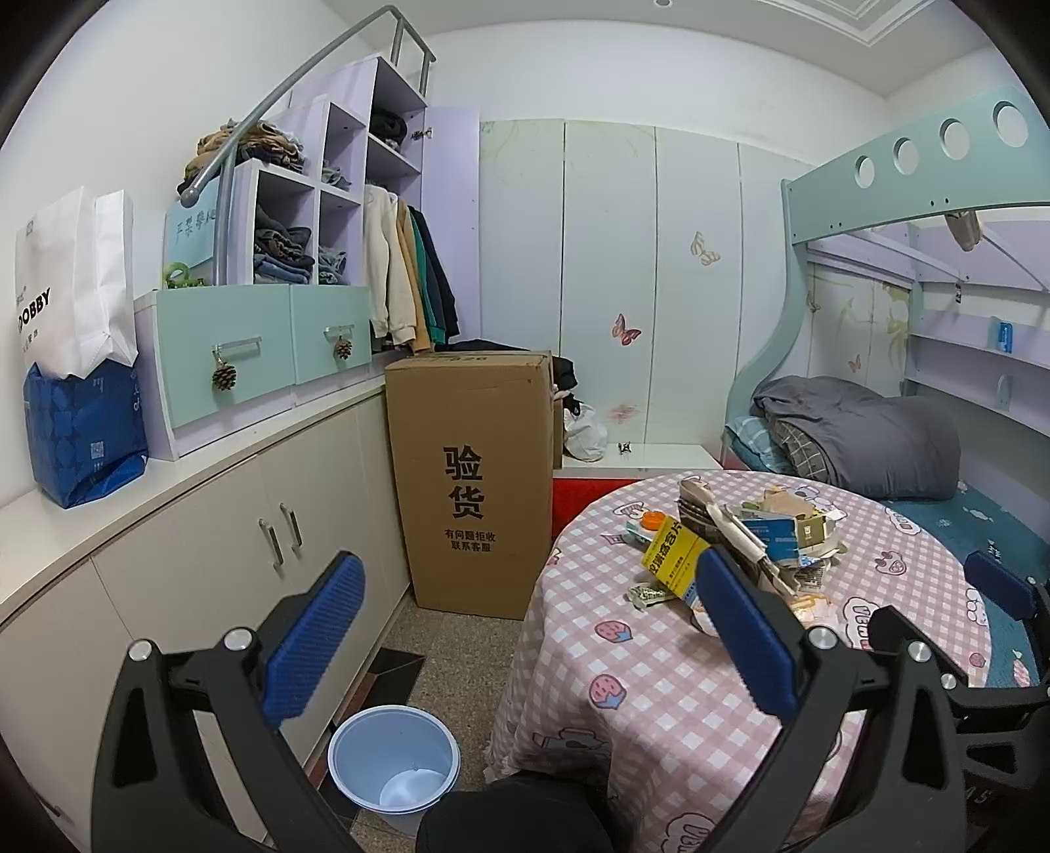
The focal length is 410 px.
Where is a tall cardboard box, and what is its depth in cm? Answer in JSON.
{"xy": [472, 422], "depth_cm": 105.2}
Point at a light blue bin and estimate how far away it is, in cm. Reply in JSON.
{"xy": [392, 756], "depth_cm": 64.2}
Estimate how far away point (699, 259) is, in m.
1.484
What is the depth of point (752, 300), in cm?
150.2
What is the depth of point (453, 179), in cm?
141.6
